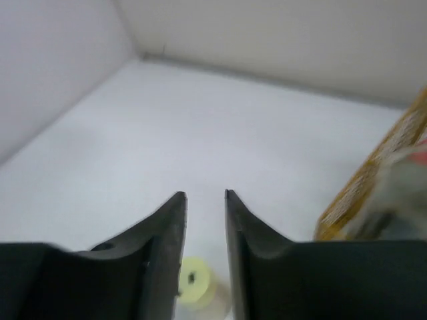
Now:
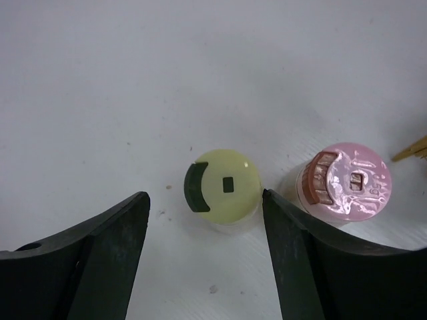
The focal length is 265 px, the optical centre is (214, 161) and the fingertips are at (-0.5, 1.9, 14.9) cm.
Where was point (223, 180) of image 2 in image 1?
[188, 276]
